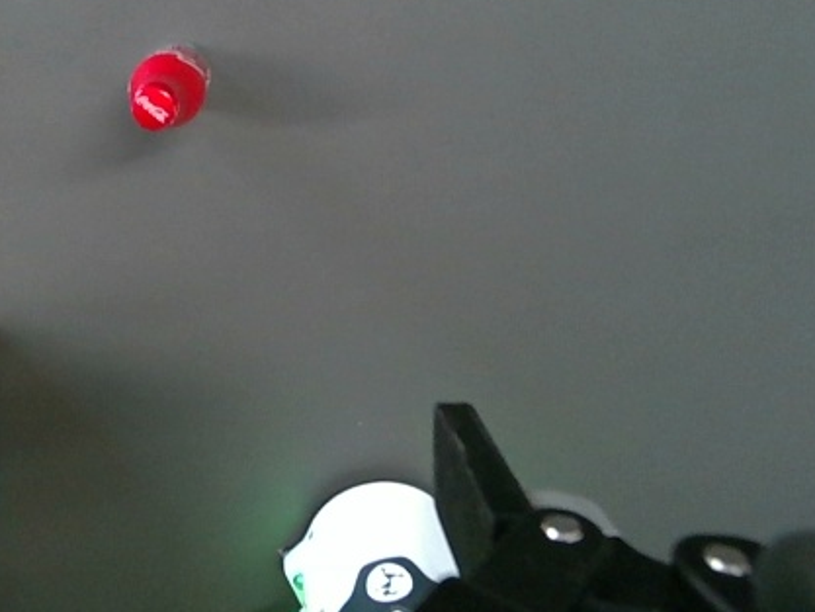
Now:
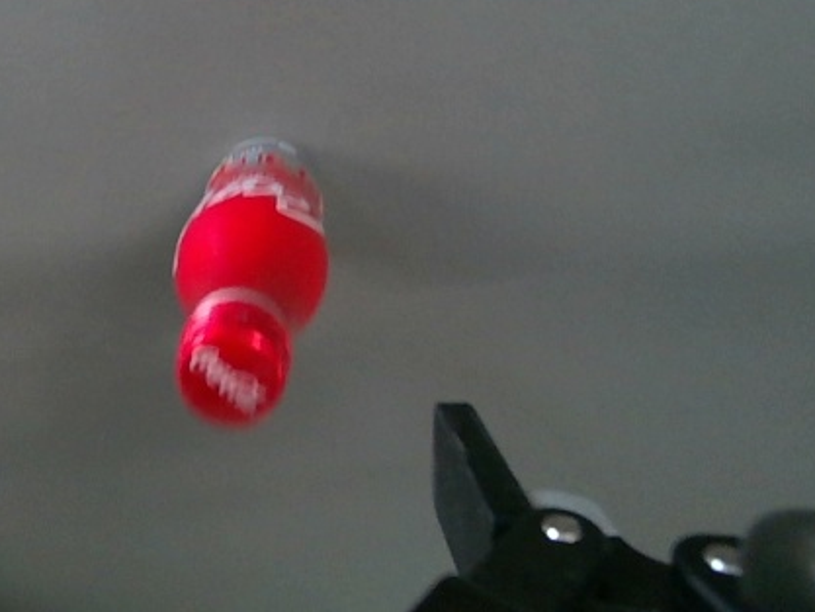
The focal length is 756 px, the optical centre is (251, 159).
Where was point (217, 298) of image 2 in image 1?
[148, 80]
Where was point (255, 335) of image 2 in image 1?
[165, 92]
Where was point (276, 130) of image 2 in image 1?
[183, 36]
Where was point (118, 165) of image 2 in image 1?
[92, 60]
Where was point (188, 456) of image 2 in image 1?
[139, 236]
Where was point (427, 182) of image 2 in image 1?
[270, 65]
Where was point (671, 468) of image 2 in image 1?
[420, 230]
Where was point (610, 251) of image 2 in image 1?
[376, 101]
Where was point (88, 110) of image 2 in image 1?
[74, 28]
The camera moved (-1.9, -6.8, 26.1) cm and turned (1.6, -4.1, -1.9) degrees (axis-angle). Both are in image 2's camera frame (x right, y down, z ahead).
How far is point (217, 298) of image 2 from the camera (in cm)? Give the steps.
Same point in image 1: (148, 80)
Lens distortion: small
Corrected for the turn = (148, 80) rotated by (-1.6, 4.1, 1.9) degrees = (205, 99)
Parallax in y = 99 - 298 = -199 px
Pixels from centre = 99 - 159 = -60 px
Depth = (focal length · move down - pixels from centre · move ahead) / parallax = (756 · (-6.8) - (-60) · 26.1) / (-199) = (-5140.8 - (-1566)) / (-199) = -3574.8 / (-199) = 18.0 cm
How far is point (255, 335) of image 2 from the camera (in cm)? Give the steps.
Same point in image 1: (165, 92)
Lens distortion: small
Corrected for the turn = (165, 92) rotated by (-1.6, 4.1, 1.9) degrees = (221, 112)
Parallax in y = 112 - 335 = -223 px
Pixels from centre = 112 - 159 = -47 px
Depth = (focal length · move down - pixels from centre · move ahead) / parallax = (756 · (-6.8) - (-47) · 26.1) / (-223) = (-5140.8 - (-1226.7)) / (-223) = -3914.1 / (-223) = 17.6 cm
